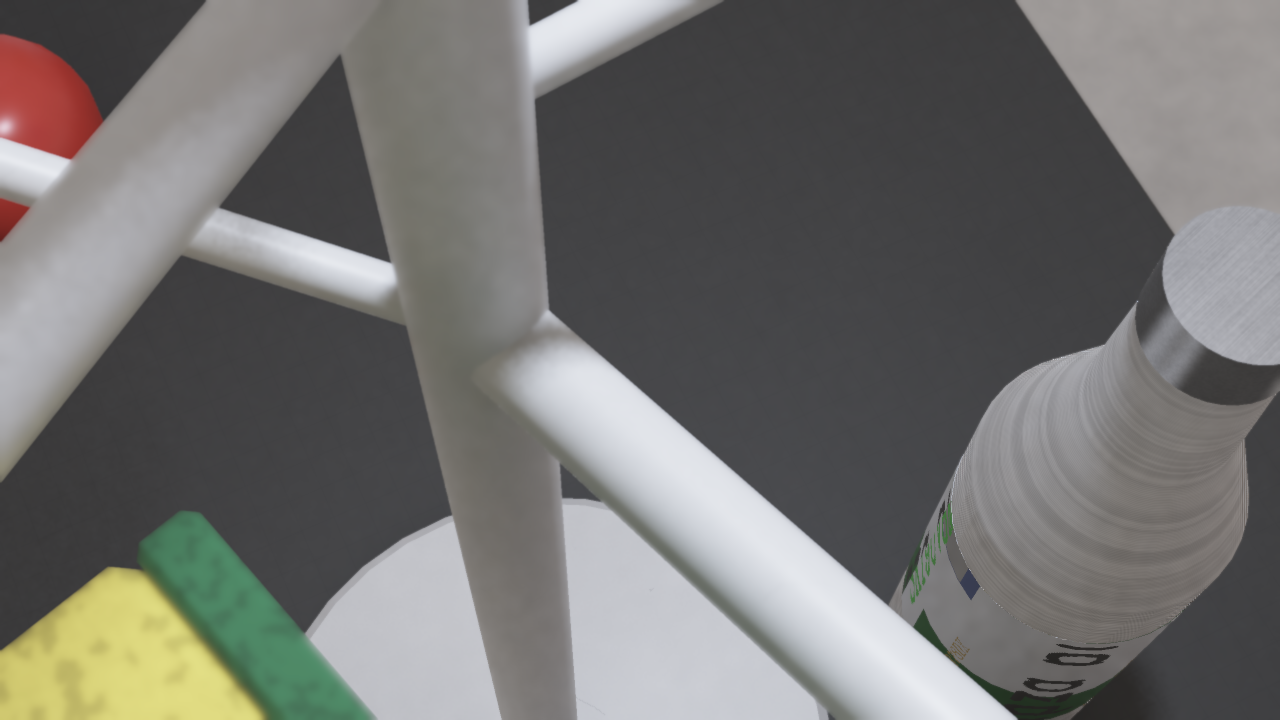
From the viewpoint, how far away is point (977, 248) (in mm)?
561

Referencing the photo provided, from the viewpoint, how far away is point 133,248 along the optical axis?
0.125m

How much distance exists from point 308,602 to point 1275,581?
0.924 feet

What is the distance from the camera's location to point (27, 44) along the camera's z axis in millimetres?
528

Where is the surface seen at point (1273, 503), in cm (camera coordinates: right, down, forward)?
(18.9, 4.3, 52.7)

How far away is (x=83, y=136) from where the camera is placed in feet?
1.726

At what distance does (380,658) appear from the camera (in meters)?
0.489

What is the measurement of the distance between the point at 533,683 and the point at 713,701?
13.7 centimetres

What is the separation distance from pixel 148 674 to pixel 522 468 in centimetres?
11.9

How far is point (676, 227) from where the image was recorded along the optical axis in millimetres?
562

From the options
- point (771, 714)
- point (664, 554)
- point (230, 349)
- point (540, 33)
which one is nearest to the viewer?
point (540, 33)

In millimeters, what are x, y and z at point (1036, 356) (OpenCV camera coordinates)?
(122, -1, 546)

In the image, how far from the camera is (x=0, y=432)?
0.389ft

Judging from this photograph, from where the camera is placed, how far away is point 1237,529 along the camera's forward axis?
36.9cm

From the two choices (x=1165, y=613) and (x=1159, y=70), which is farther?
(x=1159, y=70)

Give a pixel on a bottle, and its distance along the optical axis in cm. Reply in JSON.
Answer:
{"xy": [1107, 481], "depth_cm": 34.4}

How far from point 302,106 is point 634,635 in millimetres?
212

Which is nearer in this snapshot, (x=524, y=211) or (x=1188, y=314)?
(x=524, y=211)
